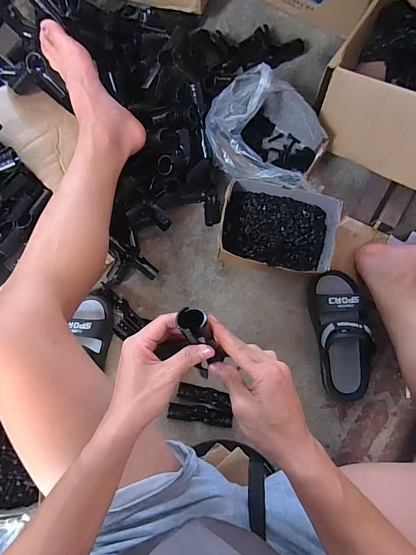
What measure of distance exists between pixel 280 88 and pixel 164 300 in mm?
462

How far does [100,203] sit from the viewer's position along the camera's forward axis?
55.8 cm

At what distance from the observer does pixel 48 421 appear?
0.421 metres

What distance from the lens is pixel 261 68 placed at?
65.0cm

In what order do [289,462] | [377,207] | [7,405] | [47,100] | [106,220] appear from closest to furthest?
[289,462] < [7,405] < [106,220] < [47,100] < [377,207]

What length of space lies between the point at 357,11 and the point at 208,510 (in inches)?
36.67

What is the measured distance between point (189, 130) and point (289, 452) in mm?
560

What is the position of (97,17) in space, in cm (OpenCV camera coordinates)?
(-20.4, -47.6, 63.8)

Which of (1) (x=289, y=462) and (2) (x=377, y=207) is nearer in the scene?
(1) (x=289, y=462)

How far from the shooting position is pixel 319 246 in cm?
67.6

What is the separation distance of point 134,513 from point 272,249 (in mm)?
498

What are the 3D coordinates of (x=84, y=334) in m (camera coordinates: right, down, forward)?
(-0.236, 0.109, 0.635)

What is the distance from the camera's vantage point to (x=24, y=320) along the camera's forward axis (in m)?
0.431

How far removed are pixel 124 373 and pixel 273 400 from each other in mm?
155

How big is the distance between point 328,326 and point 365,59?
1.965 feet

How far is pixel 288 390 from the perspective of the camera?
0.351 metres

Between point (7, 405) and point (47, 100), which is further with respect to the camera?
point (47, 100)

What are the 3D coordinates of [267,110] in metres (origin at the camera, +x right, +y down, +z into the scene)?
(0.125, -0.354, 0.744)

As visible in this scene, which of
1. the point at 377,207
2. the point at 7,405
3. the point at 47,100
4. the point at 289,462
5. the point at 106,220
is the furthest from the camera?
the point at 377,207

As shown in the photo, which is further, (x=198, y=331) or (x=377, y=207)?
(x=377, y=207)

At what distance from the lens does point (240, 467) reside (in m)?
0.527

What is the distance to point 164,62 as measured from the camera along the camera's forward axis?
2.071 feet

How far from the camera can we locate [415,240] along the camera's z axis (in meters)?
0.719
